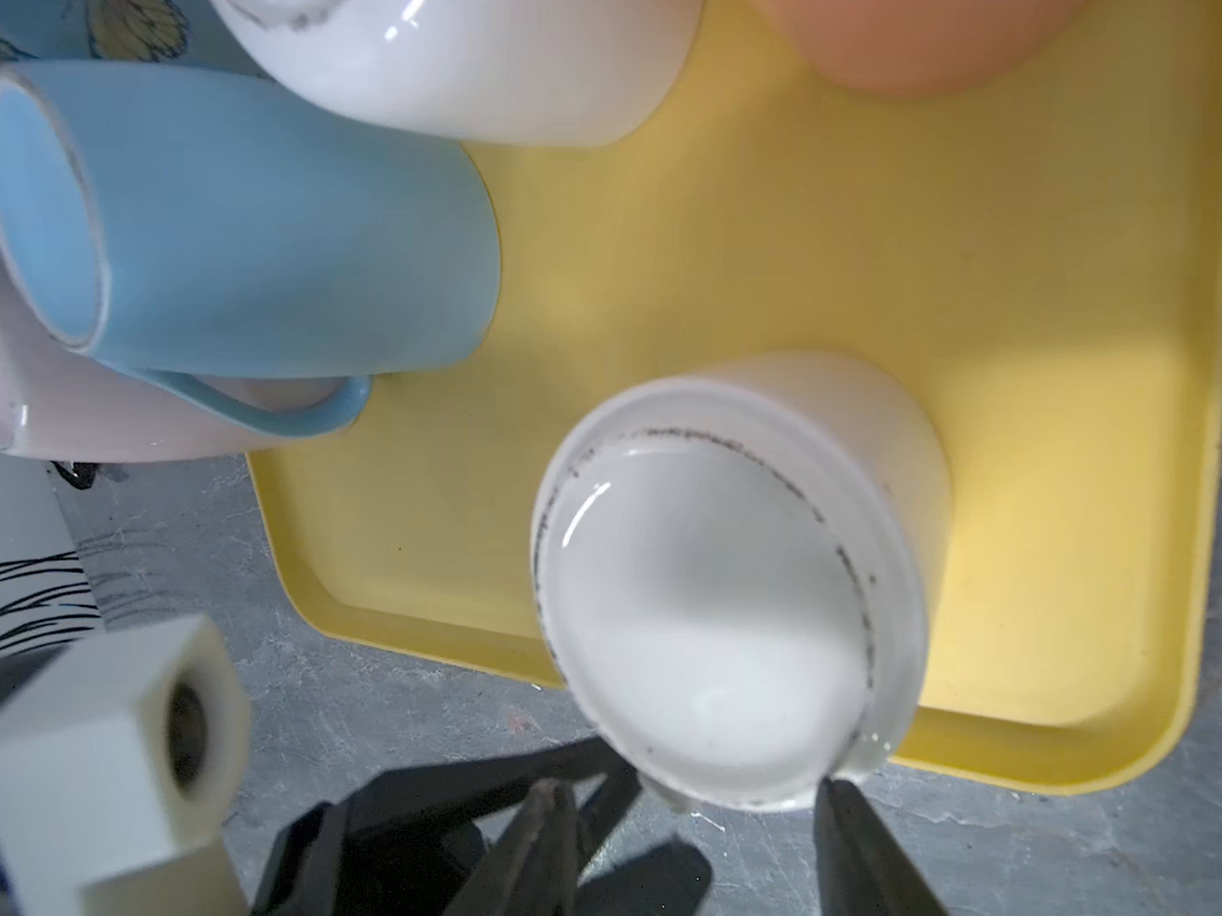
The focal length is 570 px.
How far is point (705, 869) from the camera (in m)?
0.132
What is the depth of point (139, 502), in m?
0.394
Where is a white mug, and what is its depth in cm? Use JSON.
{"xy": [717, 613], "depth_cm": 10.3}
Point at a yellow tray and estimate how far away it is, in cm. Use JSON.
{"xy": [1044, 420], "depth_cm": 14.3}
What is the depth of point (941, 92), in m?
0.133
